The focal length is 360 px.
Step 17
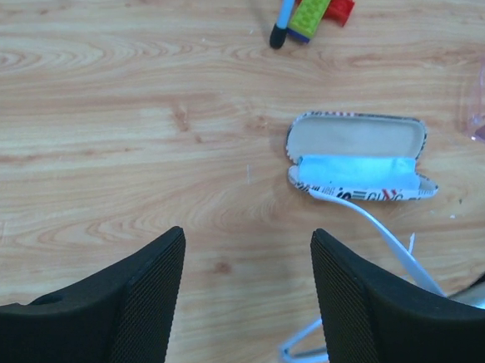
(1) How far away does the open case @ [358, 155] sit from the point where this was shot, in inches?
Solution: Looking through the camera, the open case @ [358, 155] is about 16.0 inches away.
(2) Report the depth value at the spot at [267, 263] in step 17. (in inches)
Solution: The camera is separated from the spot at [267, 263] in step 17 by 14.1 inches.
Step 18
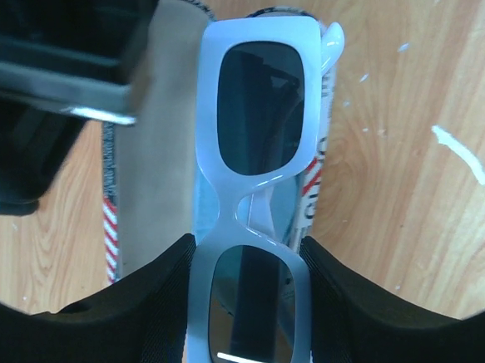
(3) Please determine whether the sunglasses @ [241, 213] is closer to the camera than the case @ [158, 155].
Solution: yes
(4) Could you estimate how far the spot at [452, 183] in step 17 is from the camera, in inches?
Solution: The range from the camera to the spot at [452, 183] in step 17 is 17.0 inches.
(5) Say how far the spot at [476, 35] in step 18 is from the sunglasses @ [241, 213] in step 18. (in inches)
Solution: The real-world distance between the spot at [476, 35] in step 18 and the sunglasses @ [241, 213] in step 18 is approximately 5.0 inches.
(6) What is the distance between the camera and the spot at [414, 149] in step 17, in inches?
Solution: The spot at [414, 149] in step 17 appears at a camera distance of 16.2 inches.
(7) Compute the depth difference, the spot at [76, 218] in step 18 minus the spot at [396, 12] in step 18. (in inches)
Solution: Subtracting the depth of the spot at [396, 12] in step 18 from that of the spot at [76, 218] in step 18 gives 4.2 inches.
